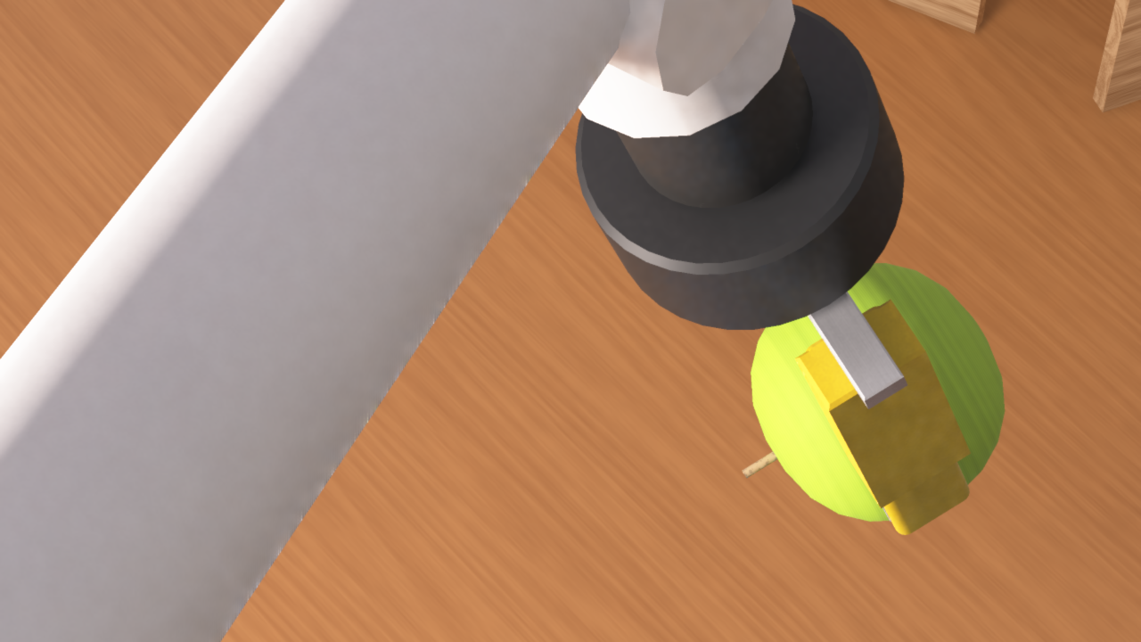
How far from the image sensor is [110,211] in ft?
6.768

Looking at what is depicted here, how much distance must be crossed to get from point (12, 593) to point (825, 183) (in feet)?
0.952

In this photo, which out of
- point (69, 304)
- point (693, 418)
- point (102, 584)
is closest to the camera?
point (102, 584)

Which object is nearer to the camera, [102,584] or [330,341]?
[102,584]

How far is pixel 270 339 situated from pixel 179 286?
0.65 inches

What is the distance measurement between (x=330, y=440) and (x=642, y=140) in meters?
0.191

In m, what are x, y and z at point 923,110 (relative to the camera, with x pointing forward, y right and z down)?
(2.115, 0.244, -0.146)

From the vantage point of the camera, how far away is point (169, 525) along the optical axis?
45.8 cm

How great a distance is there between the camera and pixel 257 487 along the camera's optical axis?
0.473 m

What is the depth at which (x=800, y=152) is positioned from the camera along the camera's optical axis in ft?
2.252

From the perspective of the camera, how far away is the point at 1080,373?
1993mm

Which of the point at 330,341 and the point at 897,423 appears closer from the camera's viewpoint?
the point at 330,341

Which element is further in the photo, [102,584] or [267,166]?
[267,166]

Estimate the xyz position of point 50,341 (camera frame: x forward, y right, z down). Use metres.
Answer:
(0.476, -0.081, 0.003)

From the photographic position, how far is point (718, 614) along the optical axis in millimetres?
1890

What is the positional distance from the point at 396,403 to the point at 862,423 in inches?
49.94

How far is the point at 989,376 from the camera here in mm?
820

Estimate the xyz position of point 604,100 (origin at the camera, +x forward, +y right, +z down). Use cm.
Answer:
(63.7, 0.7, -4.6)

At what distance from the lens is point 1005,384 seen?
1.987 m

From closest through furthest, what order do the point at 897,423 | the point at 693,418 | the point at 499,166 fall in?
the point at 499,166, the point at 897,423, the point at 693,418

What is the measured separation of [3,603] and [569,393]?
1545 mm

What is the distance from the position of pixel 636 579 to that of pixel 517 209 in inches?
11.67

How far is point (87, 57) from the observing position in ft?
7.015
